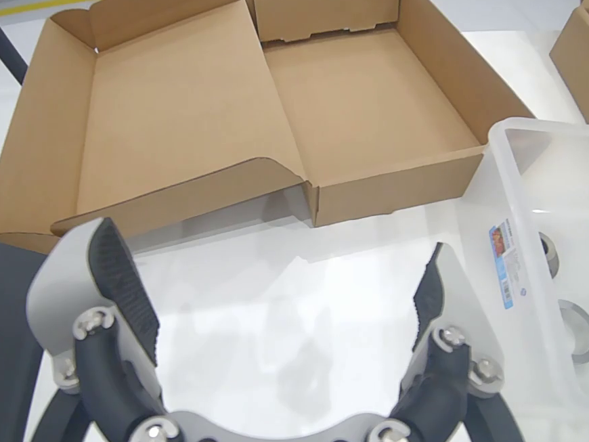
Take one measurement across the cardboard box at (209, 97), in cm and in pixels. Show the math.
Physical span ≈ 43.9 cm
Opposite edges: (12, 116), (492, 70)
Apparent span = sqrt((492 - 12)^2 + (116 - 70)^2) = 482 px
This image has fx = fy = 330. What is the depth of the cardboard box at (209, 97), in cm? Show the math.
Depth = focal length * physical span / apparent span = 330 * 43.9 / 482 = 30.1 cm
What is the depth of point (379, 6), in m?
0.42
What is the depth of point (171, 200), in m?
0.22
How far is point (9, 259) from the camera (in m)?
0.33
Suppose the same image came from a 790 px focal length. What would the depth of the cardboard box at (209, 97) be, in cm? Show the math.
Depth = focal length * physical span / apparent span = 790 * 43.9 / 482 = 72.0 cm
